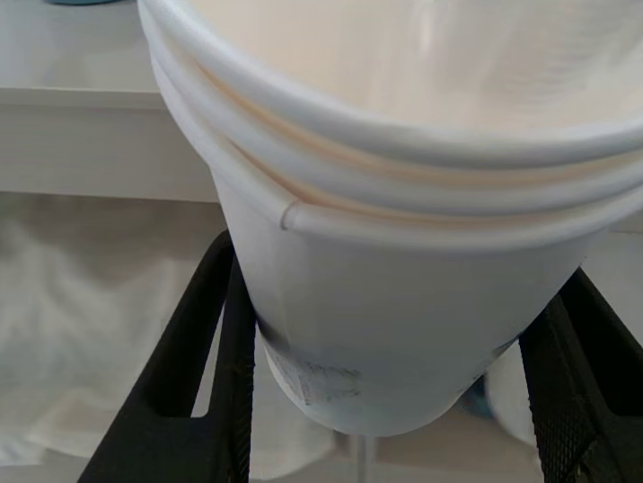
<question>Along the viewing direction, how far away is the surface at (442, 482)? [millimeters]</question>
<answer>around 746 mm</answer>
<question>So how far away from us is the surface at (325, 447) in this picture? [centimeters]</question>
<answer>around 74.0 cm</answer>
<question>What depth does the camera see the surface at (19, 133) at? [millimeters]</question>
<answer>around 501 mm</answer>
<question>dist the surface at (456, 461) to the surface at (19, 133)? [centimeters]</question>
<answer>around 61.5 cm</answer>
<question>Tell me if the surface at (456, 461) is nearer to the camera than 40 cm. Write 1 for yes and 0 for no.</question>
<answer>0</answer>
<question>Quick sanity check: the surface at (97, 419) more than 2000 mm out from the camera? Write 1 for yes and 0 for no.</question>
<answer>0</answer>
